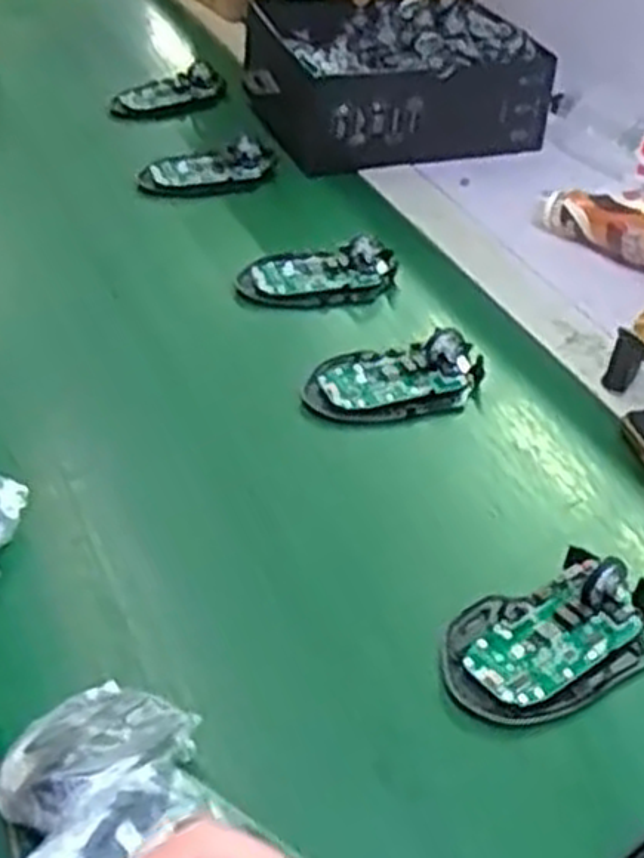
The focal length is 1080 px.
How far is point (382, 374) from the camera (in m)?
0.67
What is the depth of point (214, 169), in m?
0.92
